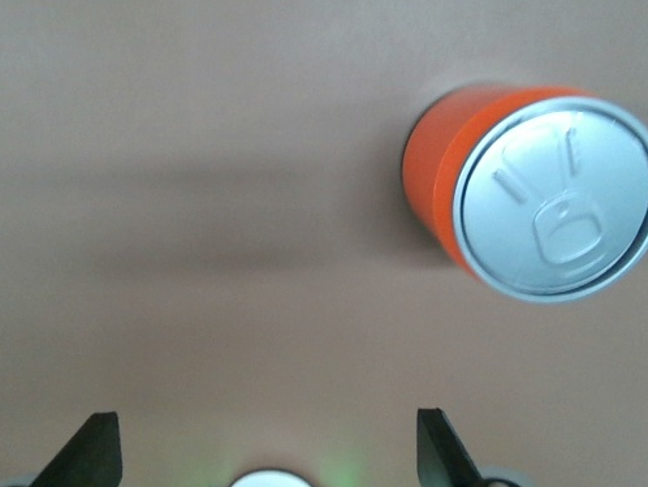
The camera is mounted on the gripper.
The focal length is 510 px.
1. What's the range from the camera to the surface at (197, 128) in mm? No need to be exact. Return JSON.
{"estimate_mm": 583}
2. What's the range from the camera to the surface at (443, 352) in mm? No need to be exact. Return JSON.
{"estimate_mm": 673}
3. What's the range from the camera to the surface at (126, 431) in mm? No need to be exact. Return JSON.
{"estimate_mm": 714}
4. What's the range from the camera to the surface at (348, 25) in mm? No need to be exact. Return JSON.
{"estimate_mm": 548}
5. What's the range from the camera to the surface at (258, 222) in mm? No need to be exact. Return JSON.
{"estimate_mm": 618}
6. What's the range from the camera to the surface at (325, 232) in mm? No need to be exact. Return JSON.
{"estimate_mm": 623}
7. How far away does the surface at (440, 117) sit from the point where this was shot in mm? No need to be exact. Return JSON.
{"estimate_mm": 500}
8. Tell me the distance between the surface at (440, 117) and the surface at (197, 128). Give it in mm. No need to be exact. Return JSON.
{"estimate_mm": 277}
